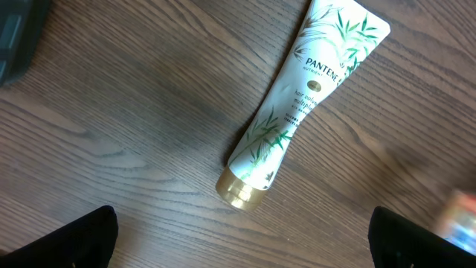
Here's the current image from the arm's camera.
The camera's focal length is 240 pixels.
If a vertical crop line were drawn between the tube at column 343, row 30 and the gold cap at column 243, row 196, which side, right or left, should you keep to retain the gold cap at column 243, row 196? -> left
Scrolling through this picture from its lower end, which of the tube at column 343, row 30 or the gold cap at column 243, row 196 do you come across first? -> the gold cap
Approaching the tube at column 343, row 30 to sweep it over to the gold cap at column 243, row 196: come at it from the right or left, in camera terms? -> right
